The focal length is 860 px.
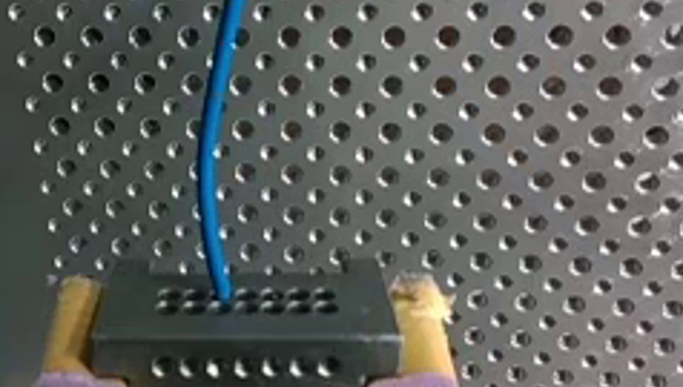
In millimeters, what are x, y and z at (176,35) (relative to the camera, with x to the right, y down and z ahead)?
(-65, -62, 334)

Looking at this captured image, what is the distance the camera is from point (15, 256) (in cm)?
38.8

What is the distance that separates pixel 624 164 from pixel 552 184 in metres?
0.03

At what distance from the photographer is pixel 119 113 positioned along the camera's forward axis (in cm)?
35.0

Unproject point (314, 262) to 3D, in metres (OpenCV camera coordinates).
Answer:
(-0.012, 0.031, 0.385)

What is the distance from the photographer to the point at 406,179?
1.187 ft

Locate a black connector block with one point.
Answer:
[242,333]

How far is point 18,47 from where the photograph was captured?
13.33 inches

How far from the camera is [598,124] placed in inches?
13.62

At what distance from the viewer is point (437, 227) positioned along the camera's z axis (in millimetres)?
374

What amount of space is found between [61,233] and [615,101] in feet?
0.78

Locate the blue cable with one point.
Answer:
(216,130)

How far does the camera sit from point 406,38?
0.33m

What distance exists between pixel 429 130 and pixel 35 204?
0.576 feet

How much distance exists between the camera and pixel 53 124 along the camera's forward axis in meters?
0.36

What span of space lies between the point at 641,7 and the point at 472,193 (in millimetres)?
94

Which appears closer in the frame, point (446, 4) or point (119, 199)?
point (446, 4)

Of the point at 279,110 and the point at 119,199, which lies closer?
the point at 279,110

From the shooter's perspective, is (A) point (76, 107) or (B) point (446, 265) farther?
(B) point (446, 265)
